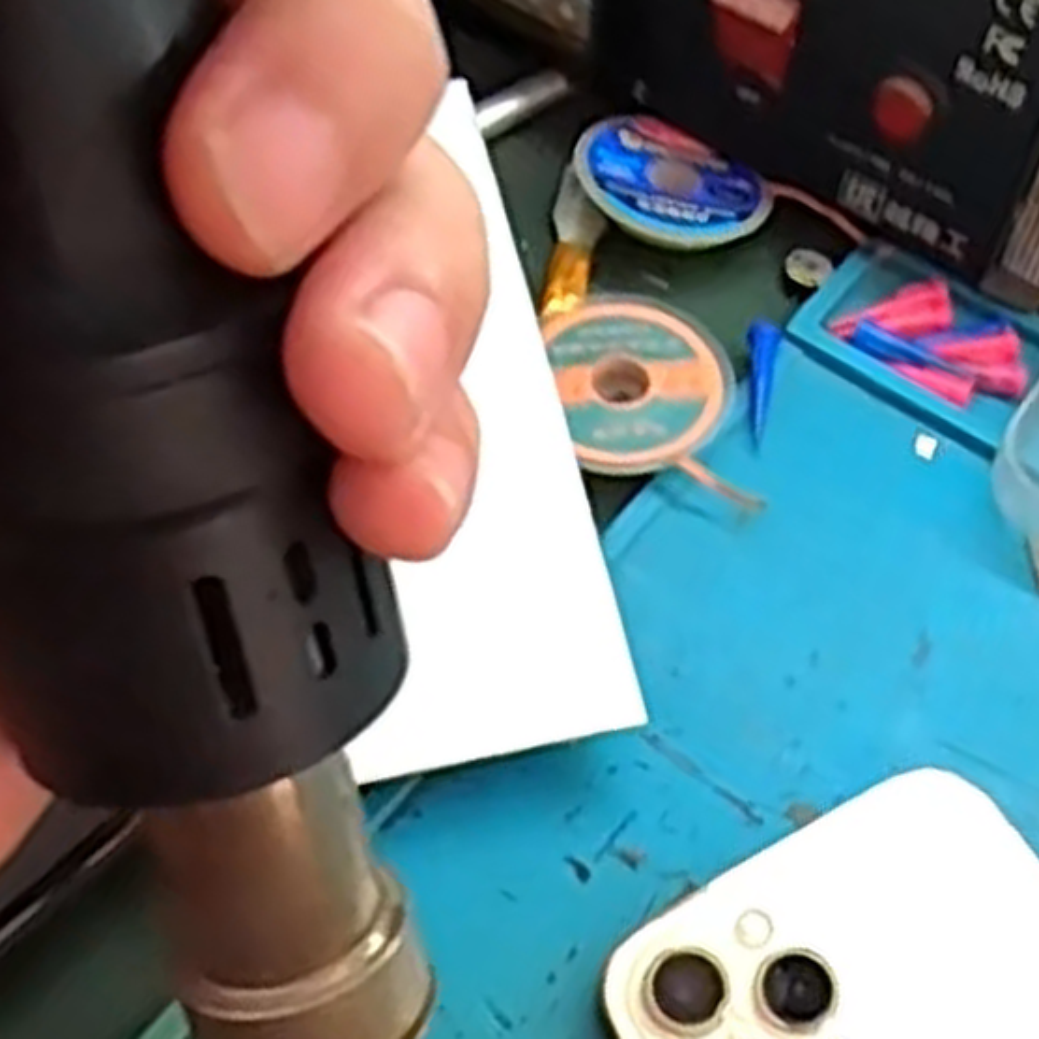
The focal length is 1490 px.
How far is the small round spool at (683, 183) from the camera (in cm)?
34.1
